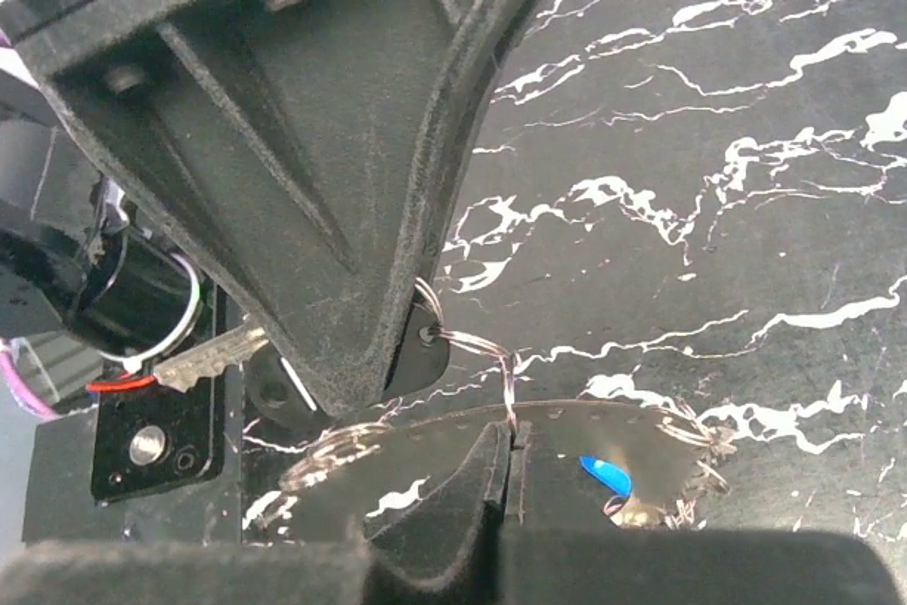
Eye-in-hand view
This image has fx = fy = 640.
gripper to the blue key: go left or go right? right
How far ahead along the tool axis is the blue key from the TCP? 2.2in
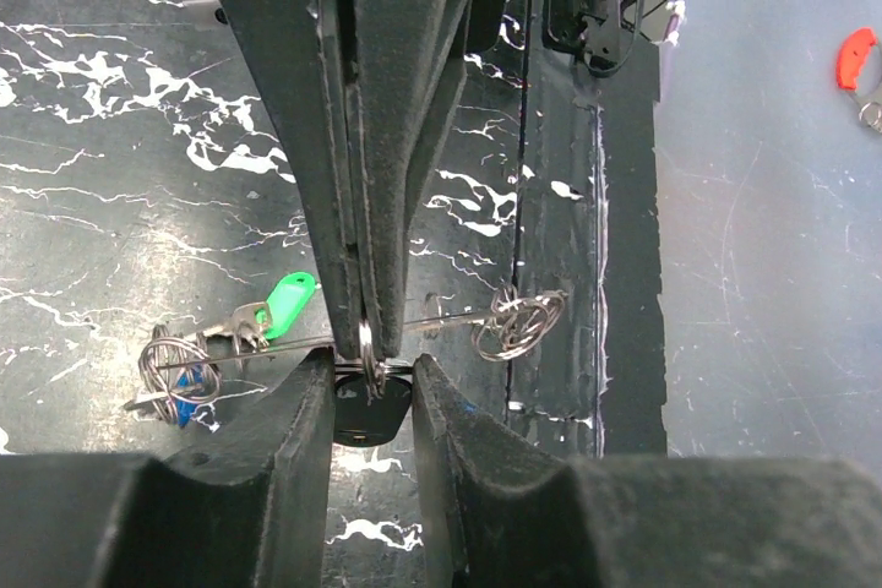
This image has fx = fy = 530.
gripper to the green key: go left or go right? left
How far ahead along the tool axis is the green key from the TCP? 4.3in
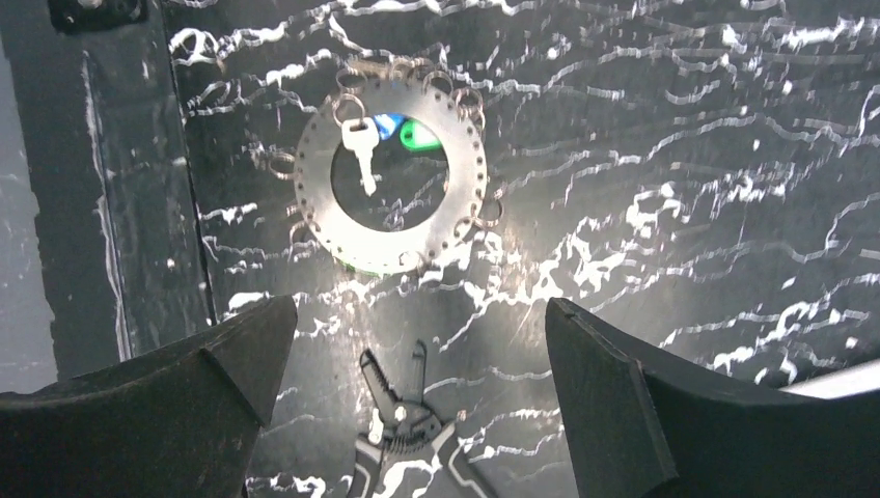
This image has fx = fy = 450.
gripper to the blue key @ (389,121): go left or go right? left
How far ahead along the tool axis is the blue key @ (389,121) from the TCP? 8.1in
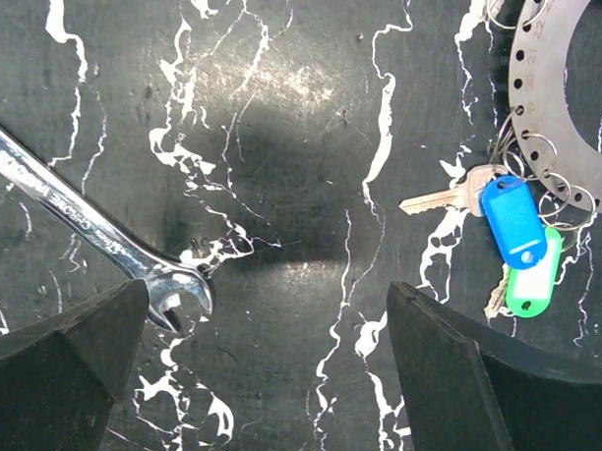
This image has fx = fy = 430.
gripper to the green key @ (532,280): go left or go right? right
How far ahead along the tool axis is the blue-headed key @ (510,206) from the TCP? 2.3in
